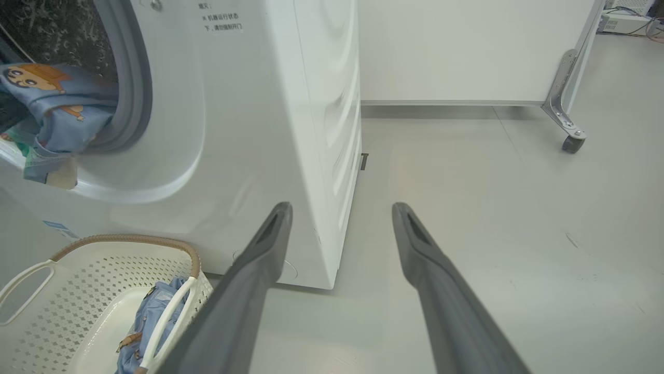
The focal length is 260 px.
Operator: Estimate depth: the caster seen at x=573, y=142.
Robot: 68.3 centimetres.
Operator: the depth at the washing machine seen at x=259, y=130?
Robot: 23.9 centimetres.
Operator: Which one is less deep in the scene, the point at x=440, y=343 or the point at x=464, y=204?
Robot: The point at x=440, y=343.
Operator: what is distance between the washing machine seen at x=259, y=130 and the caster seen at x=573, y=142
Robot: 87.7 centimetres.
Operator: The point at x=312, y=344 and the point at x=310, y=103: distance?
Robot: 37.4 centimetres.
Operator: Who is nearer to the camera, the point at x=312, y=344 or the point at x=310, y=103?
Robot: The point at x=310, y=103.
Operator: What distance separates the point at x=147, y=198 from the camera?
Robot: 35.7 centimetres.
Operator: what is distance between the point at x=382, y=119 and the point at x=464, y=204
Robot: 52.1 centimetres.
